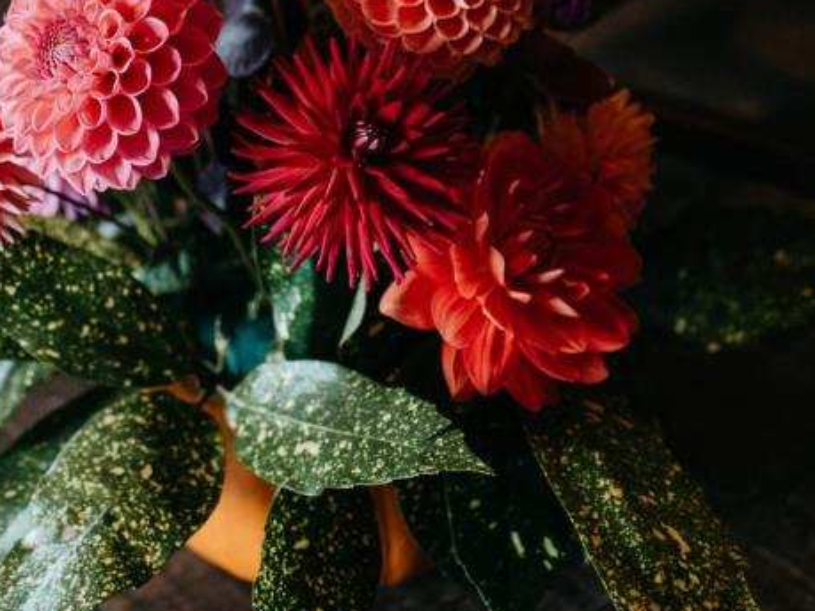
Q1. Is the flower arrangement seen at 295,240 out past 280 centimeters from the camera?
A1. No.

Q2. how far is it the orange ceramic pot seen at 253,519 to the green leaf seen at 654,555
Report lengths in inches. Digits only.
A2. 8.2

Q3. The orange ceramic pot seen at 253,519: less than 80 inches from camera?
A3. Yes.

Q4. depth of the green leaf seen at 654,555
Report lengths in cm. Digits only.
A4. 119.0

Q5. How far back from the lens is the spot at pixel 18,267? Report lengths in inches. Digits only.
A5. 49.7

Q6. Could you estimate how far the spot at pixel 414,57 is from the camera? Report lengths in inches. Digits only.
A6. 48.3

